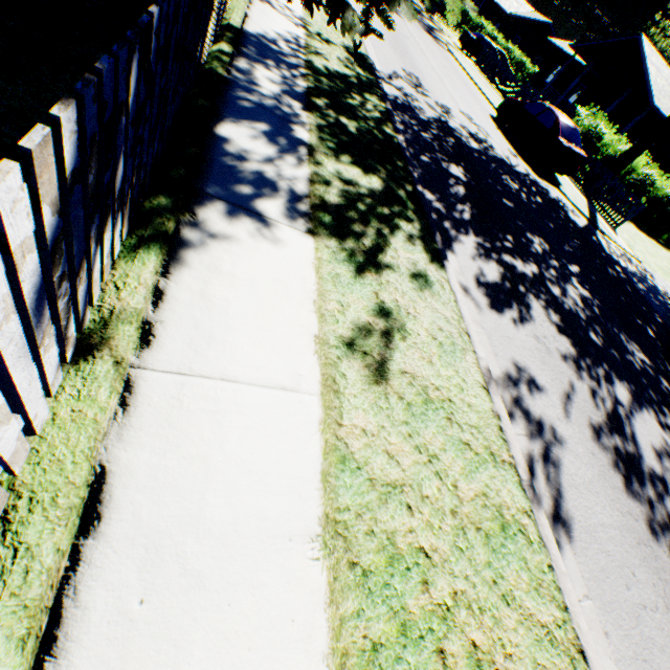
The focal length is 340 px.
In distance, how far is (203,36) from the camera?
145 inches

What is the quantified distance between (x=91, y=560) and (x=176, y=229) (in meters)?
2.12

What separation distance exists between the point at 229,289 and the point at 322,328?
79 cm

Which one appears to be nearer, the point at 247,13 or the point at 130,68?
the point at 130,68

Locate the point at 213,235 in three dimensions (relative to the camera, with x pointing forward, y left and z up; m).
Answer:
(2.73, 1.00, 0.82)

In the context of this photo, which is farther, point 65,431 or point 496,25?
point 496,25

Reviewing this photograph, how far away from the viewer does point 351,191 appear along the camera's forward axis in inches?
171

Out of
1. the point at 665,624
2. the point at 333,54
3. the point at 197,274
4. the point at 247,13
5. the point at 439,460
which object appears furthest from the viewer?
the point at 333,54

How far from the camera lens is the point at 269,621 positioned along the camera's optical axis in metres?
1.57

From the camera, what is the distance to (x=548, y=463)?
11.3 ft

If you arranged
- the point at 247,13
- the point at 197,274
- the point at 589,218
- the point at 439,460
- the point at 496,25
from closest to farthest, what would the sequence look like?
the point at 197,274, the point at 439,460, the point at 247,13, the point at 589,218, the point at 496,25

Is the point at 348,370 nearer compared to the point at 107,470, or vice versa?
the point at 107,470

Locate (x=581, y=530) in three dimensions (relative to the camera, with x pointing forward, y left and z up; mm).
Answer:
(3139, -2310, -1829)

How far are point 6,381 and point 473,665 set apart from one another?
2684mm

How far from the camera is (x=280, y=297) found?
272 cm

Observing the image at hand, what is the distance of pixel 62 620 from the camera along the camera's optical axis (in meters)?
1.27

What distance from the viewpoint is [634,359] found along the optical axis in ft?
21.4

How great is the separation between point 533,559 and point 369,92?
331 inches

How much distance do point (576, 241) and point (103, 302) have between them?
38.1 feet

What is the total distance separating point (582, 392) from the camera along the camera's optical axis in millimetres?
4684

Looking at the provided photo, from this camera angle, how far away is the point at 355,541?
1955 millimetres

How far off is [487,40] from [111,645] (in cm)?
3849

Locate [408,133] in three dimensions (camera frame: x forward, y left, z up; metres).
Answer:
(7.45, -1.64, 4.48)
